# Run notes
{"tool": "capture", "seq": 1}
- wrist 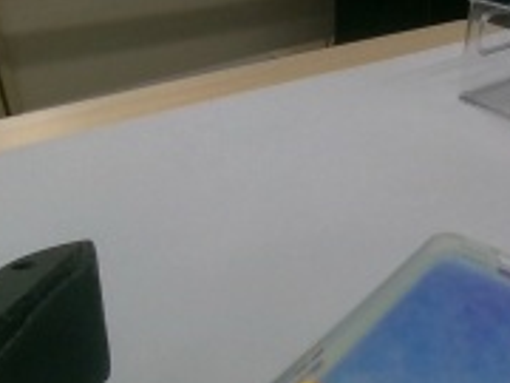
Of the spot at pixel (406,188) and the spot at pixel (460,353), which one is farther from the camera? The spot at pixel (406,188).
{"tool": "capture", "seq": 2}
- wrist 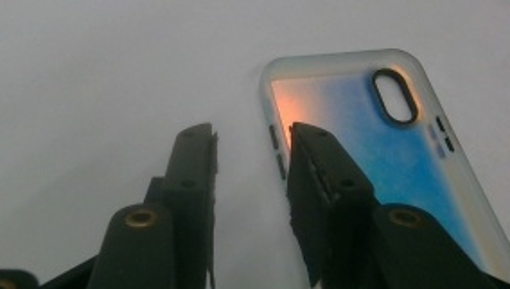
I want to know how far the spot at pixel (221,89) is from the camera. 17.0 cm.
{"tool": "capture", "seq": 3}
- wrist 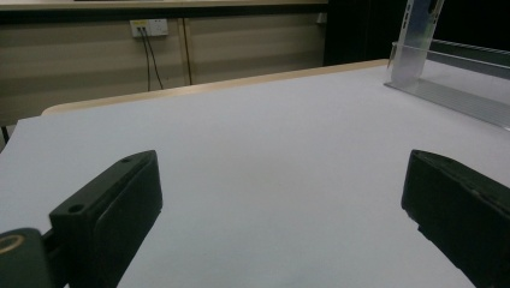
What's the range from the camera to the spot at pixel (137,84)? 138.8 cm.
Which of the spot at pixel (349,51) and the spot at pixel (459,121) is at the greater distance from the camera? The spot at pixel (349,51).
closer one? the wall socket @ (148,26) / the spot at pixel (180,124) The spot at pixel (180,124).
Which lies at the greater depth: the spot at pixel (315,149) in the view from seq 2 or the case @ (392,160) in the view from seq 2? The case @ (392,160) in the view from seq 2.
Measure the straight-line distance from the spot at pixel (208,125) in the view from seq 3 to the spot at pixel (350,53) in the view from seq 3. 129.0 cm.
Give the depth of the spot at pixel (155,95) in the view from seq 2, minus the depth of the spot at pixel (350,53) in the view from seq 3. -123.1 cm.
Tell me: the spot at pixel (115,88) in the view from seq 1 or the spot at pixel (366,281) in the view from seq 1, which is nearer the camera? The spot at pixel (366,281) in the view from seq 1.
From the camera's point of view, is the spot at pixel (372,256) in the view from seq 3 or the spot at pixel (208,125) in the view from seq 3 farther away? The spot at pixel (208,125) in the view from seq 3.
